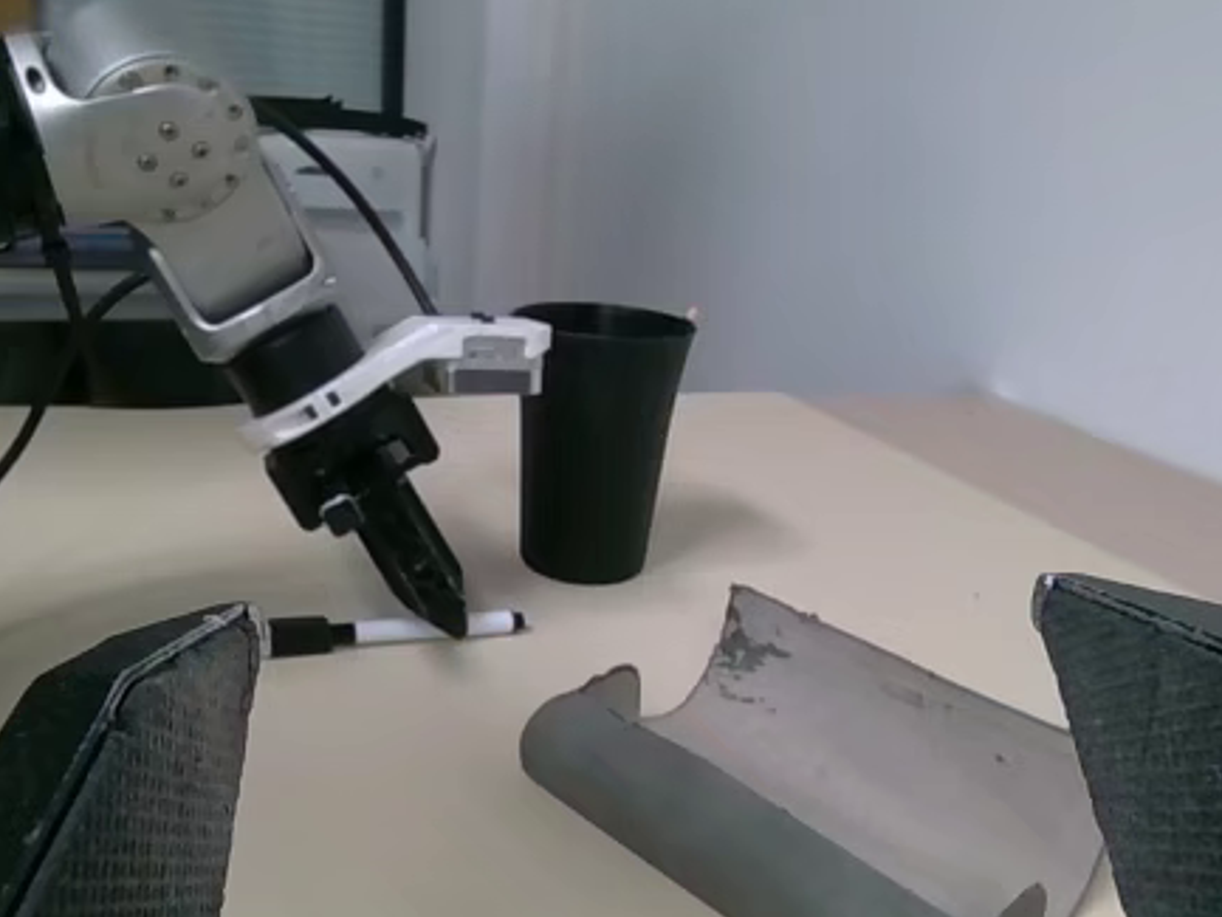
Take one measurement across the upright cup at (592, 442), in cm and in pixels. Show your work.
True size ≈ 6.3 cm
Opposite edges: (520, 442), (664, 442)
Size in the image = 664 − 520 = 144 px
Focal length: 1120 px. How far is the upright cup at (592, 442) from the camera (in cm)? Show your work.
Depth = focal length × true size / size in the image = 1120 × 6.3 / 144 = 49.0 cm
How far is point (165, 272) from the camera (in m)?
0.37
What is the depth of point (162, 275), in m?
0.37
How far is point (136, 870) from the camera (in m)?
0.07
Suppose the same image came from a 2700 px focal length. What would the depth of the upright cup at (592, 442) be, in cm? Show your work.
Depth = focal length × true size / size in the image = 2700 × 6.3 / 144 = 118.1 cm
